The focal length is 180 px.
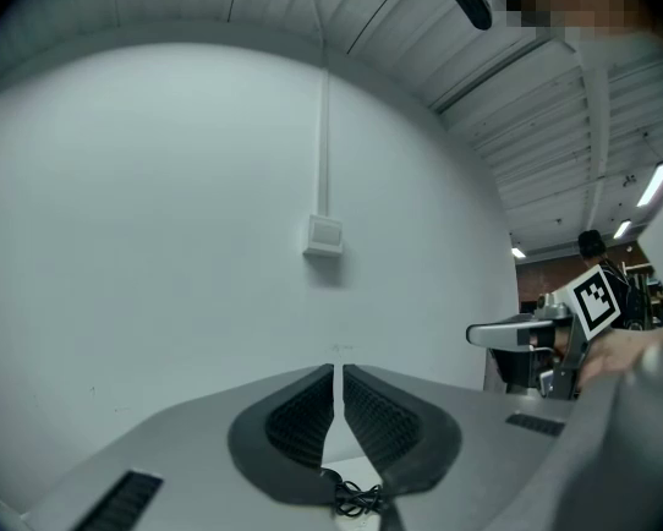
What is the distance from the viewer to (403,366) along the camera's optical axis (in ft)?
1.648

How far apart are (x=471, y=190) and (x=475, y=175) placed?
320 millimetres

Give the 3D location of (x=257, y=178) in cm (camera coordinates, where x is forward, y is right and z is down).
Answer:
(40.9, -17.7, -21.3)

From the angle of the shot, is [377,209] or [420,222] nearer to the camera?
[377,209]

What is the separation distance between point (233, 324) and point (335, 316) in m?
0.232

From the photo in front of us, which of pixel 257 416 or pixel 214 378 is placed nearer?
pixel 257 416

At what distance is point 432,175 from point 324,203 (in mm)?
671

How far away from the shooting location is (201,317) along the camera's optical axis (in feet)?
1.000

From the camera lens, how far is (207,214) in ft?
1.129

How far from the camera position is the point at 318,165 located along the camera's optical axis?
488 mm

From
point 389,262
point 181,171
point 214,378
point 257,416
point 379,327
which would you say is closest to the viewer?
point 257,416

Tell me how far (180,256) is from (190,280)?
5.4 cm

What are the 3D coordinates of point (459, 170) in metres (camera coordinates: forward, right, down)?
(1.019, 0.845, -0.642)

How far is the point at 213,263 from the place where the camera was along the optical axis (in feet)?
1.098

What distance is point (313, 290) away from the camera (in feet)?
1.387

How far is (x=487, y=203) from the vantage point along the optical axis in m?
1.201

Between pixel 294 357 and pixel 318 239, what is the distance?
26.7 centimetres

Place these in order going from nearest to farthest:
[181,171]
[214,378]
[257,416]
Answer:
[257,416], [214,378], [181,171]

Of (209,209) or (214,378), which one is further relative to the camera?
(209,209)

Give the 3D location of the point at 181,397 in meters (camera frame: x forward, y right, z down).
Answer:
(0.250, -0.294, 0.253)

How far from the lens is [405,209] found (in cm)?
63.7

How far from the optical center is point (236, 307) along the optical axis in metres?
0.340

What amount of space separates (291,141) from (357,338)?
22.55 inches
